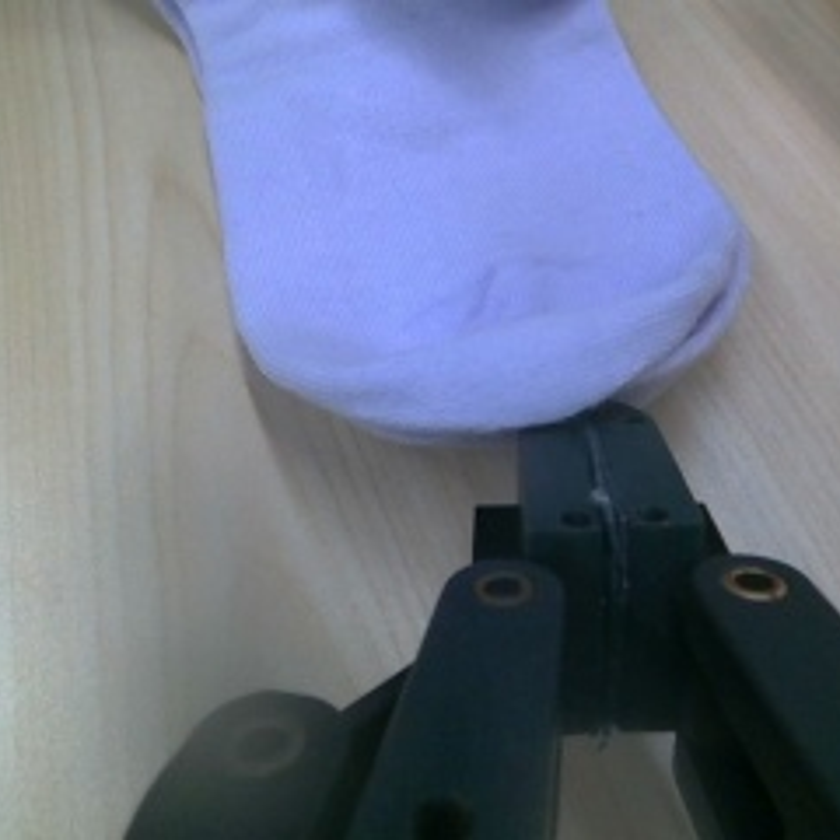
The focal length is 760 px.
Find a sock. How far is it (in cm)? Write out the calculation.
Pixel: (456, 211)
Endpoints: (225, 220), (736, 220)
Span in the image = 736 - 225 = 511 px
Physical span ≈ 8.6 cm
Distance = focal length × physical span / span in the image = 760 × 8.6 / 511 = 12.8 cm
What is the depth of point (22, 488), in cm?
12.0
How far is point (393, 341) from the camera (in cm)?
10.9
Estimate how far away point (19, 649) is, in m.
0.108
